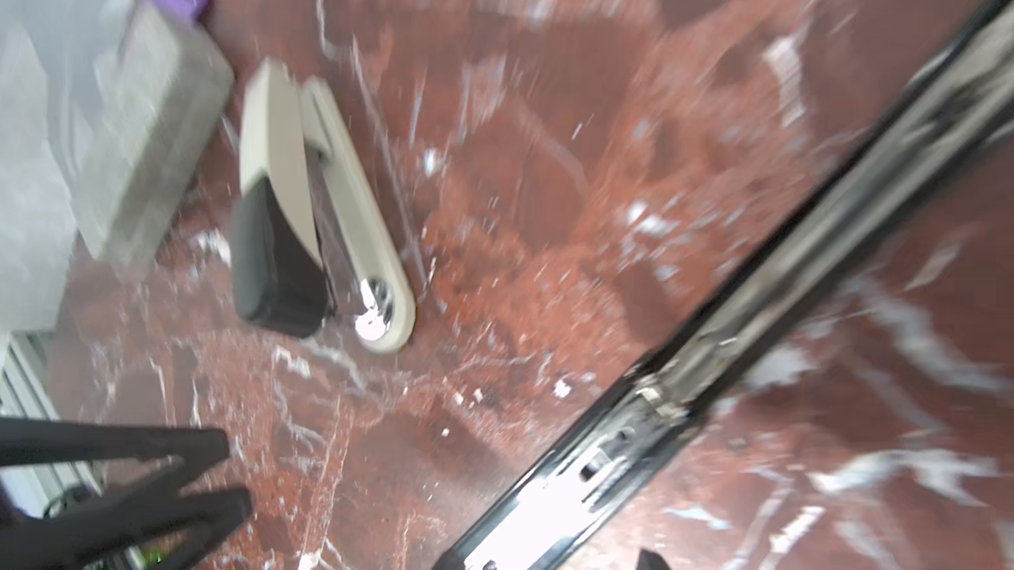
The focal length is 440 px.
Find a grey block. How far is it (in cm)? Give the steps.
Location: (173, 82)
Edge pixels: (110, 262), (191, 26)
Span in pixels = √((191 - 110)² + (262 - 26)²) = 250 px
Physical span ≈ 16.6 cm
Distance from the camera = focal length · physical span / span in pixels = 440 · 16.6 / 250 = 29.2 cm
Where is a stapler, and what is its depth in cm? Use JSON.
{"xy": [295, 136], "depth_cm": 21.6}
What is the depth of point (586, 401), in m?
0.179
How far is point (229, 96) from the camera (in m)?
0.298
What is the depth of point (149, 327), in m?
0.340
